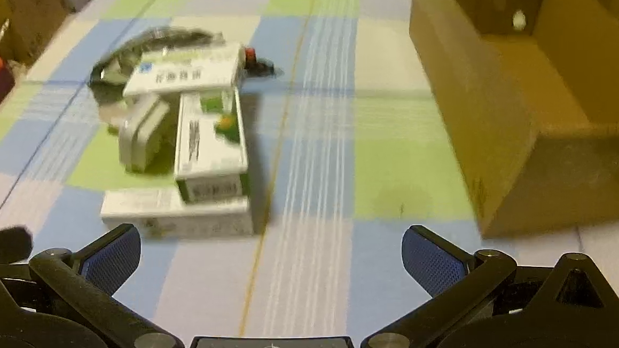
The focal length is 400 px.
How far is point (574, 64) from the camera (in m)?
0.405
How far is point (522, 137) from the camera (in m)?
0.231
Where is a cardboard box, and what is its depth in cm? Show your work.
Location: (211, 157)
Endpoints: (176, 149), (245, 142)
Apparent size = √((245 − 176)² + (149 − 142)²) = 69 px
Real size ≈ 5.6 cm
Distance from the camera = focal length × real size ÷ apparent size = 400 × 5.6 ÷ 69 = 32.5 cm
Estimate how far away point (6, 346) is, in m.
0.051
